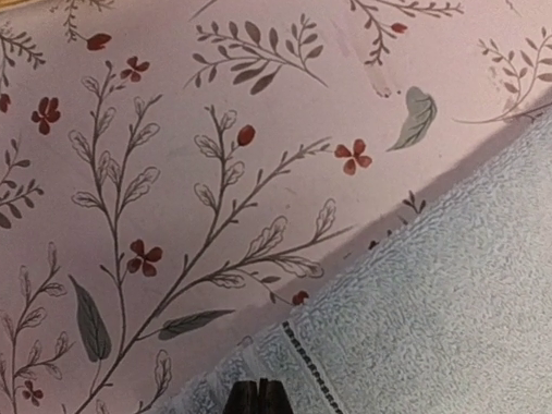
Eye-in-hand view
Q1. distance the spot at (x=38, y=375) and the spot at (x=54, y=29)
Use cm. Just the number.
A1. 15.9

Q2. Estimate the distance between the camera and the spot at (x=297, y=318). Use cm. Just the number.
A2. 11.8

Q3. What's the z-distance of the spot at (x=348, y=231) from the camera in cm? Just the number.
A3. 12.4

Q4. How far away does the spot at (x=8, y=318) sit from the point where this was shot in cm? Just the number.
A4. 12.9

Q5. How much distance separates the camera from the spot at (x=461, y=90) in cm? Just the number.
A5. 12.7

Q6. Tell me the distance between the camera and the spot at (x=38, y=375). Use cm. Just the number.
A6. 12.6

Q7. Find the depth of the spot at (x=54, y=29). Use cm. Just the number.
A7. 14.2

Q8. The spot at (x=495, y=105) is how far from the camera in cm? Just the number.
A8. 12.5

